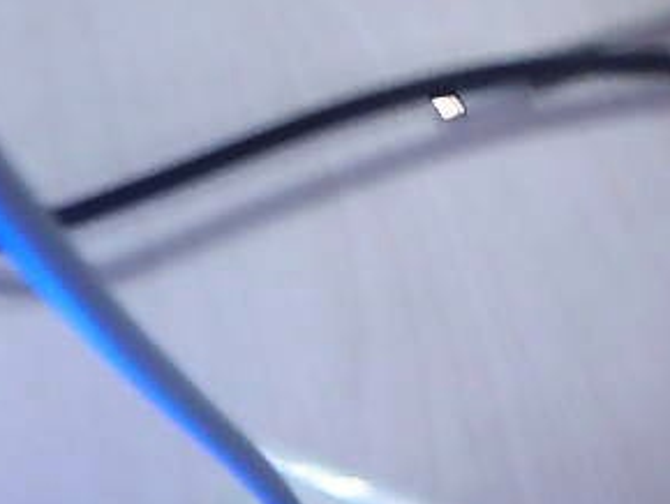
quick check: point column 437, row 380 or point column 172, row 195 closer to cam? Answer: Point column 437, row 380
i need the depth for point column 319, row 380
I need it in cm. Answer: 25.5 centimetres
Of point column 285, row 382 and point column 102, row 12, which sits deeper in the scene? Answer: Point column 102, row 12
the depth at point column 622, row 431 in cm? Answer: 23.4 centimetres
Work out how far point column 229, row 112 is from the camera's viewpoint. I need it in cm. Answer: 30.1 centimetres
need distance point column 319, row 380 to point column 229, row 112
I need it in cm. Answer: 8.9 centimetres
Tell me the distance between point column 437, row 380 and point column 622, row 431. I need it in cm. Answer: 4.3 centimetres
